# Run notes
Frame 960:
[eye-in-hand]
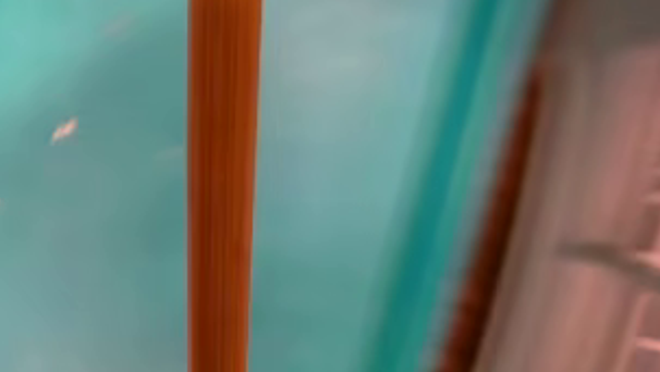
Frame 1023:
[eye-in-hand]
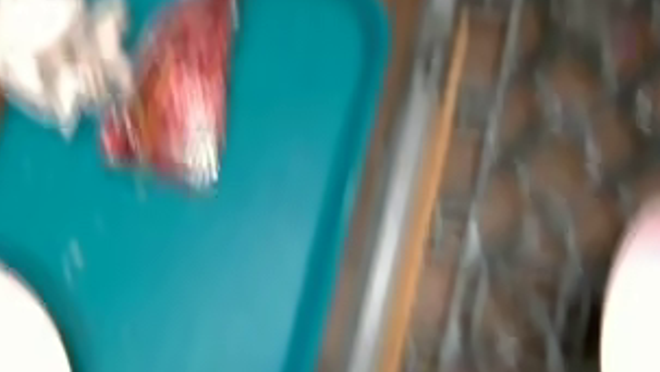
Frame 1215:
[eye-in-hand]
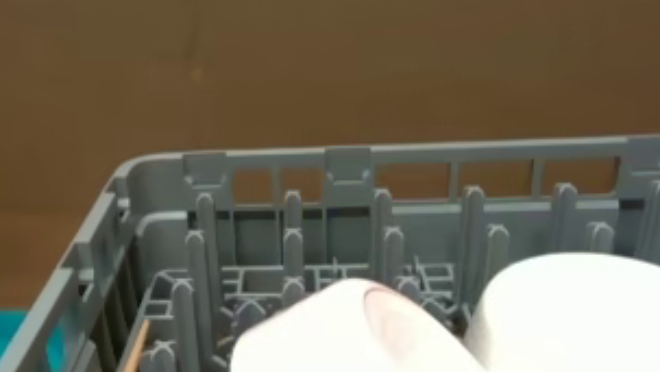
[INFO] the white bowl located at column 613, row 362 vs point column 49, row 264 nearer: The white bowl located at column 613, row 362
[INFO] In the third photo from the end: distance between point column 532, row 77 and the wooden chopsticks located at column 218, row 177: 16.1 cm
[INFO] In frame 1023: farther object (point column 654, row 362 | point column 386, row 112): Point column 386, row 112
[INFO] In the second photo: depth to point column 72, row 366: 38.4 cm
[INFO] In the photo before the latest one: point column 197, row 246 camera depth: 40.1 cm
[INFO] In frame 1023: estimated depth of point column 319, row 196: 40.9 cm
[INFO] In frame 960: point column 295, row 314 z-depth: 22.4 cm
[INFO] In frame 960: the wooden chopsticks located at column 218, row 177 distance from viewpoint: 7.5 cm
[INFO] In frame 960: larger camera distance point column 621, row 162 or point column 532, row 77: Point column 532, row 77
